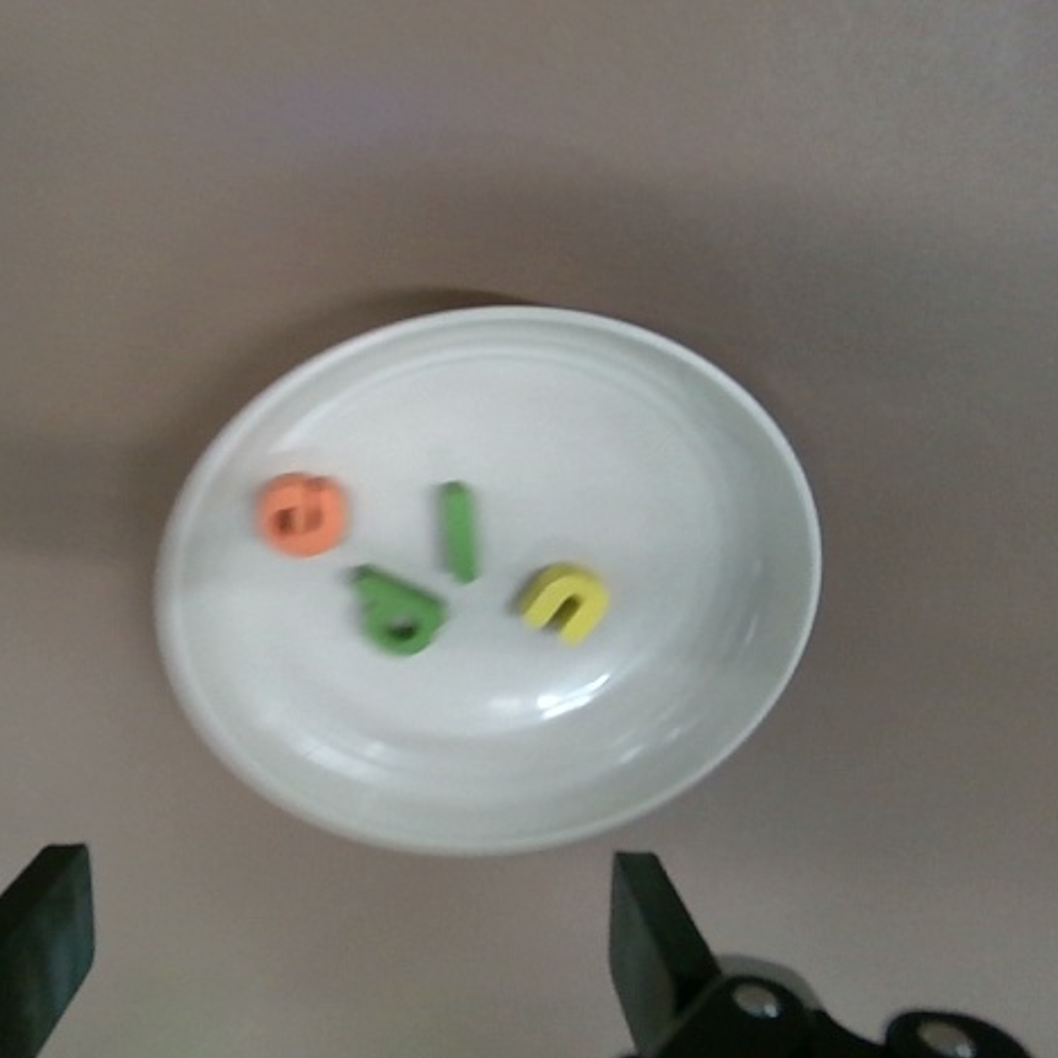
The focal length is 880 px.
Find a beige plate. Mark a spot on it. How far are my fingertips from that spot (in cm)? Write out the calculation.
Where the fingertips would meet: pixel (359, 870), depth ≈ 16.4 cm
Beige plate: pixel (731, 663), depth ≈ 29.2 cm
Forward = object depth − fingertip depth = 29.2 − 16.4 = 12.8 cm
Right of the fingertips ≈ 11.5 cm
Down from the fingertips ≈ -2.2 cm
Distance = √(forward² + right² + down²) = √(12.8² + 11.5² + (-2.2)²) = 17.3 cm
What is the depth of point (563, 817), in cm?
32.0
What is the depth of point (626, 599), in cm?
28.8
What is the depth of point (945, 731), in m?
0.327
